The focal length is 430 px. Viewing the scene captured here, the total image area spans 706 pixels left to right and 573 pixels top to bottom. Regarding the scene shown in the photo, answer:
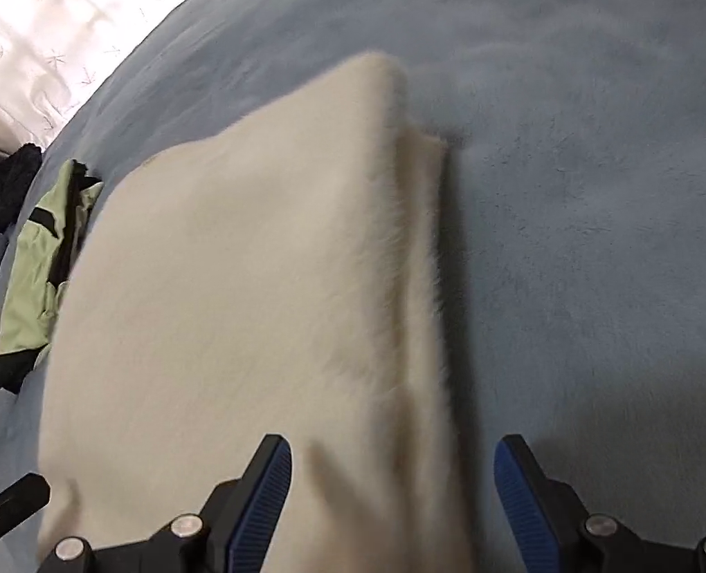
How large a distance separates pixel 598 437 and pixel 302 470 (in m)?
0.106

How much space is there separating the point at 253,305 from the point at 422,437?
0.086 m

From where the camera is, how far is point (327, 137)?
0.624 feet

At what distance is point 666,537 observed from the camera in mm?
95

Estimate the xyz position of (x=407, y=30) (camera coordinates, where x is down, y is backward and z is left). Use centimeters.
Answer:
(-21.2, -30.1, -3.9)

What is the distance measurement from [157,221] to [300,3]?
14.38 inches

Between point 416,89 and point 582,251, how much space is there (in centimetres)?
16.4

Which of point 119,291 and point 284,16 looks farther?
point 284,16

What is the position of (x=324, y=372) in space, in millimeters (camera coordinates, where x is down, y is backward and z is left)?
(29, -143, 10)

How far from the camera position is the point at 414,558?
0.113 metres

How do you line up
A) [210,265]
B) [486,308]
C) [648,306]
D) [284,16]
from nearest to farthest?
[648,306]
[486,308]
[210,265]
[284,16]

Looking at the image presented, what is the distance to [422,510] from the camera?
0.121 m

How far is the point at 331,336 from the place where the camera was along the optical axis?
0.482 ft

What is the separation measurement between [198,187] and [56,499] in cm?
20.6

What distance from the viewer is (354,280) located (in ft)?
0.495

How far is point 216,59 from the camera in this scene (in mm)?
492

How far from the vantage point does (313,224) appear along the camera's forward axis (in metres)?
0.170

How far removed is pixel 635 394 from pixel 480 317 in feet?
0.235

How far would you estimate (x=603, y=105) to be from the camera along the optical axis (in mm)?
182

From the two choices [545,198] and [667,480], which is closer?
[667,480]

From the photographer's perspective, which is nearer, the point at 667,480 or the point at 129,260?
the point at 667,480

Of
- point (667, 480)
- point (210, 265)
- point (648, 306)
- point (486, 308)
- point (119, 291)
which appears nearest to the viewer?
point (667, 480)

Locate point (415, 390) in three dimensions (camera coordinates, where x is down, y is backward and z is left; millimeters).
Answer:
(35, -138, -21)
